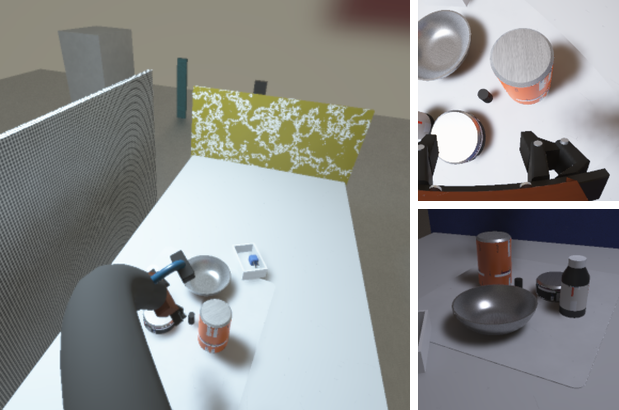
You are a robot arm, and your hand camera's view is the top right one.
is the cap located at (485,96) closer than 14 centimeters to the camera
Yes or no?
No.
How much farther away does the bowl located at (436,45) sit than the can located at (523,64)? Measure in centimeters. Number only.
14.2
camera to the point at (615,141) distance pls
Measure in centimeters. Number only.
28.8
